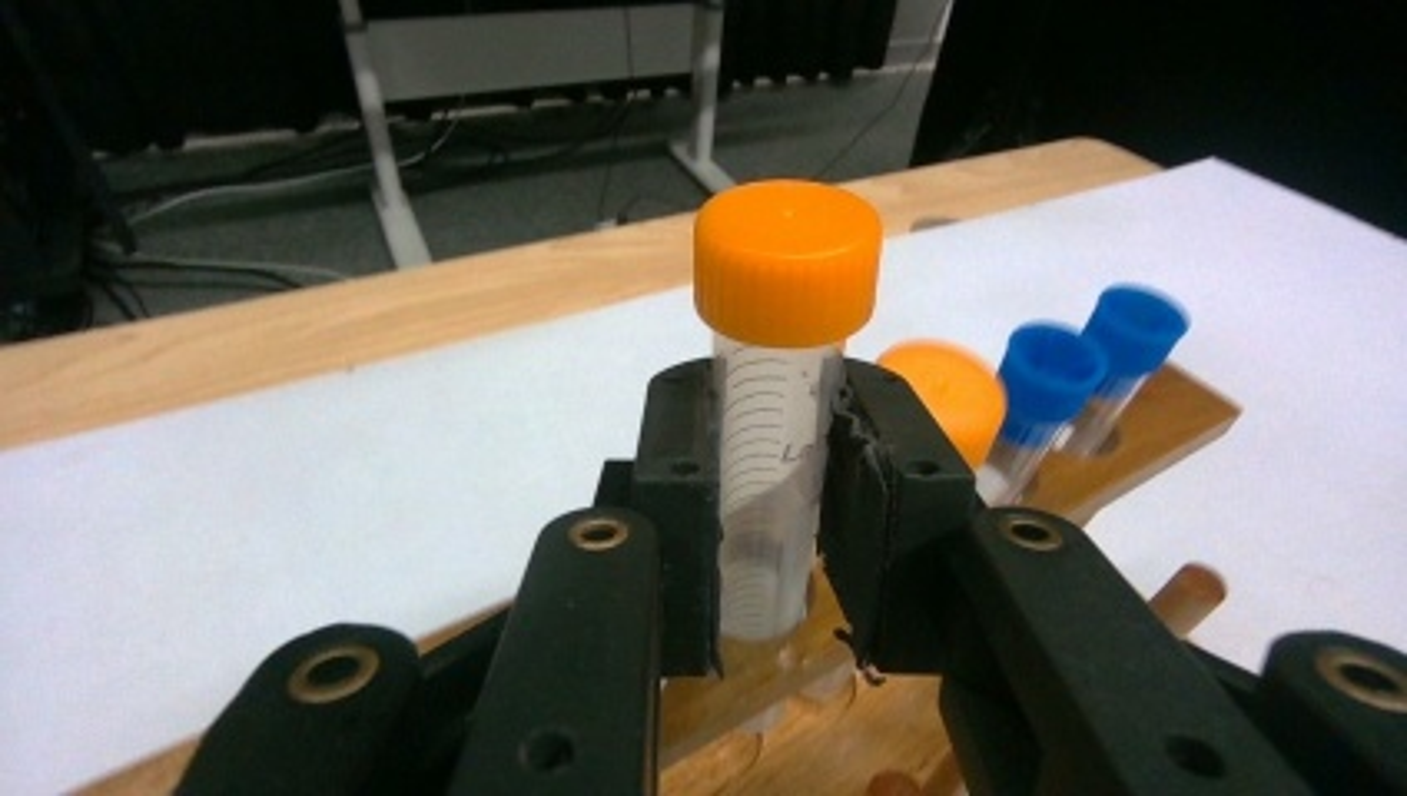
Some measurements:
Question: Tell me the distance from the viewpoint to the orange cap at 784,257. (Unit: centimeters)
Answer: around 6.6 centimeters

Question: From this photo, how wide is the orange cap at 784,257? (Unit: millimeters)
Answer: around 18 millimeters

